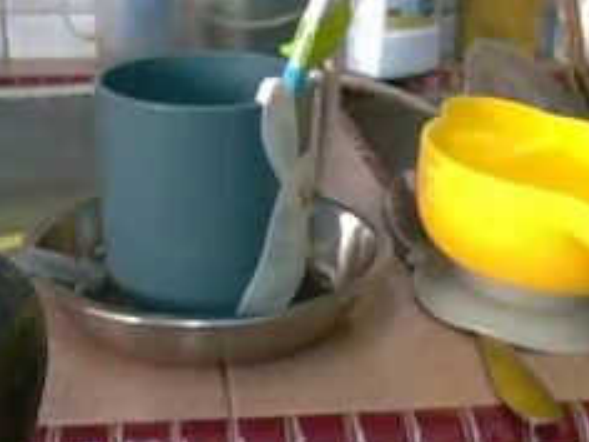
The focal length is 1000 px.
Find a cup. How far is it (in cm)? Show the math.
Position in the image: (188, 186)
Edge pixels: (101, 184), (275, 184)
Apparent span = 275 - 101 = 174 px
Physical span ~ 6.3 cm
Depth = focal length * physical span / apparent span = 1000 * 6.3 / 174 = 36.2 cm
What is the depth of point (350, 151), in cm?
60.2
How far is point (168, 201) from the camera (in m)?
0.345
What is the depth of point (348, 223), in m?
0.417
